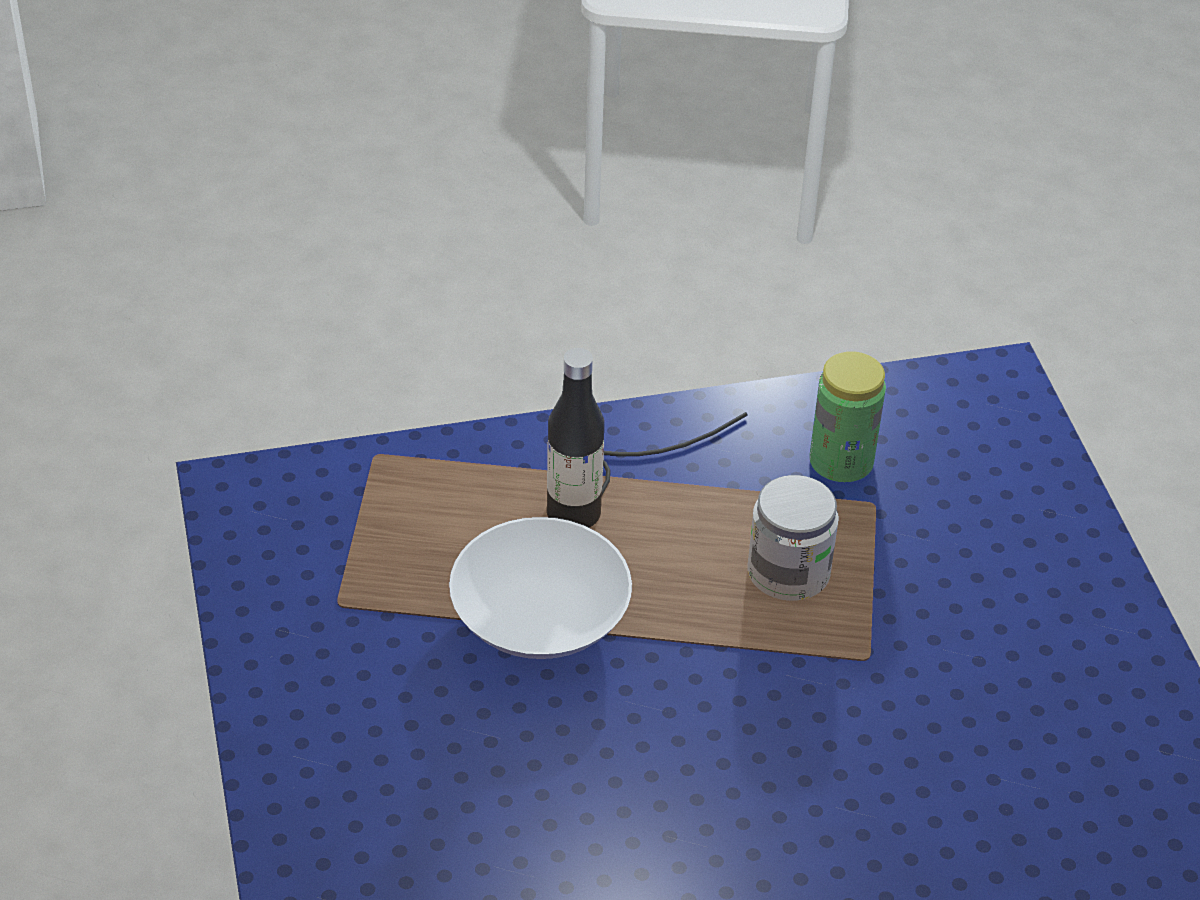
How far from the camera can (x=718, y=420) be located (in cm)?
270.9

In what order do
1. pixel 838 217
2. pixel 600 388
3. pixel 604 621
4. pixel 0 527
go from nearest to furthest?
pixel 604 621 < pixel 0 527 < pixel 600 388 < pixel 838 217

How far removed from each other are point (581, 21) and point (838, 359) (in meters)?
2.206

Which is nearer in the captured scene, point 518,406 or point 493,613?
point 493,613

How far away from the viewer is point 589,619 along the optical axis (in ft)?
8.139

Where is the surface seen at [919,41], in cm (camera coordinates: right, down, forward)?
(62.5, -79.9, 461.9)

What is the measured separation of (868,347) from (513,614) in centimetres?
164.0

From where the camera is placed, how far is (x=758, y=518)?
246.9cm

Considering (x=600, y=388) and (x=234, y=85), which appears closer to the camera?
(x=600, y=388)

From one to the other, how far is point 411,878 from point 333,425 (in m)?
1.651

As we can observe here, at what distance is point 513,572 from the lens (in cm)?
251.8

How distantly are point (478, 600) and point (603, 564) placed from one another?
0.452 feet

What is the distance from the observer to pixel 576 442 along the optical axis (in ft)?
8.136

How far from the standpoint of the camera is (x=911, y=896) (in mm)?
2259

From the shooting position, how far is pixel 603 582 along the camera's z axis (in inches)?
98.28

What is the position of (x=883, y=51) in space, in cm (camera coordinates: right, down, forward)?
(55.2, -77.5, 459.2)

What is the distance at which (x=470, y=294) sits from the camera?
4059 mm

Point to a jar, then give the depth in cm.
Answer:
(847, 417), 256.5 cm
